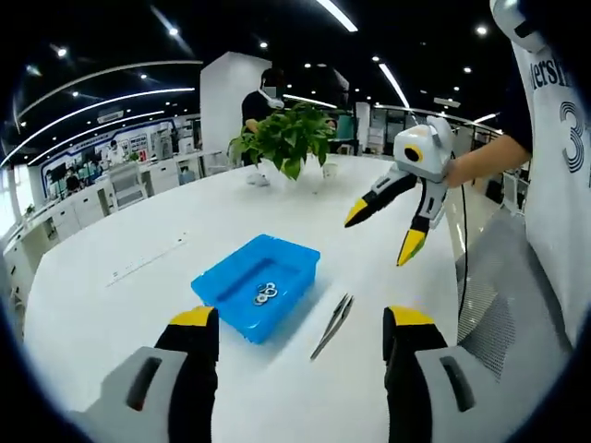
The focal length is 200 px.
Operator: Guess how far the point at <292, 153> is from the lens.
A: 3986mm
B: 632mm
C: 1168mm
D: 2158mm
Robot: B: 632mm
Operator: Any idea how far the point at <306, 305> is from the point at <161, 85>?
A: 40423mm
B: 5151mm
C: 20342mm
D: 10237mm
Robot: B: 5151mm
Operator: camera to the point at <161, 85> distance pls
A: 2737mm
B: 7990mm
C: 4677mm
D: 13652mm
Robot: A: 2737mm
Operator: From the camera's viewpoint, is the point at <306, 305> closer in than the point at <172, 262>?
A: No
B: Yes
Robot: B: Yes
